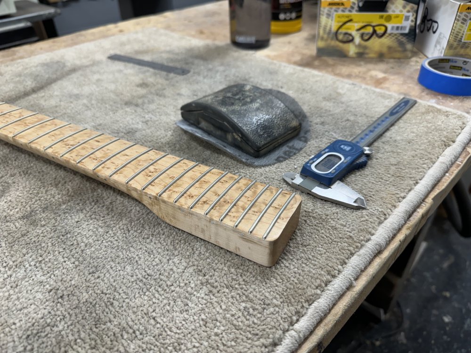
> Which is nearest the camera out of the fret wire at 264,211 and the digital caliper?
fret wire
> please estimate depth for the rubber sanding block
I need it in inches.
21.5
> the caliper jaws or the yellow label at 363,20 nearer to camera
caliper jaws
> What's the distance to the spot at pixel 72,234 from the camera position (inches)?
18.4
